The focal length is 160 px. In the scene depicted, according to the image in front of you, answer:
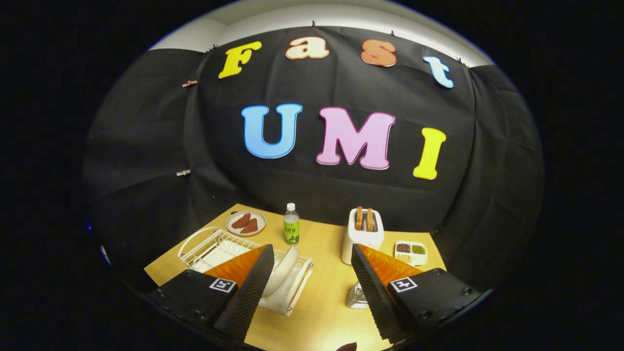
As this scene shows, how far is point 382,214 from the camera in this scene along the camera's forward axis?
0.81 metres

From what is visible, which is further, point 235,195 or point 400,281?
point 235,195

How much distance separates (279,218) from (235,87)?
2.868 ft

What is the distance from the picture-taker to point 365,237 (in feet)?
1.49

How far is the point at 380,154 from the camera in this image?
0.70 m

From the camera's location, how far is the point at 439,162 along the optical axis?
672 mm

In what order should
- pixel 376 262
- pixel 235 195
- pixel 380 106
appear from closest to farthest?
1. pixel 376 262
2. pixel 380 106
3. pixel 235 195

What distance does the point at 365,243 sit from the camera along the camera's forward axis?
1.448 ft

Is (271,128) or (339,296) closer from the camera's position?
(339,296)

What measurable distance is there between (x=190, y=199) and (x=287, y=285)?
90.3 centimetres

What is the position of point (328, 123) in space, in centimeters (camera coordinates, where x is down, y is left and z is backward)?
(-30.2, -5.5, -67.7)

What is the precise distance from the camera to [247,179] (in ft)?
2.72

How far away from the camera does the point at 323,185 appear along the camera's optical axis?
78.4 centimetres

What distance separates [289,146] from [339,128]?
0.828ft

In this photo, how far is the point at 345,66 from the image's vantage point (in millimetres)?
564

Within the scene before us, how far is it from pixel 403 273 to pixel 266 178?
2.632 ft

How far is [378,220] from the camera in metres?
0.55

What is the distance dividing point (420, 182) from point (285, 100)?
2.761ft

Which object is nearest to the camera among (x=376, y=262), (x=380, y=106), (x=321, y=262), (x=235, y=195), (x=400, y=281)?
(x=400, y=281)

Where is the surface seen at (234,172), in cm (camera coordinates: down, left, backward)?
(-6.0, 47.4, -83.9)

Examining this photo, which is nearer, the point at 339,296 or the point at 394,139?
the point at 339,296

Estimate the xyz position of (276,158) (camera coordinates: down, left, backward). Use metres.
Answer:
(-0.134, 0.195, -0.765)

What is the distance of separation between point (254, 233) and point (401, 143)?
82.4 cm
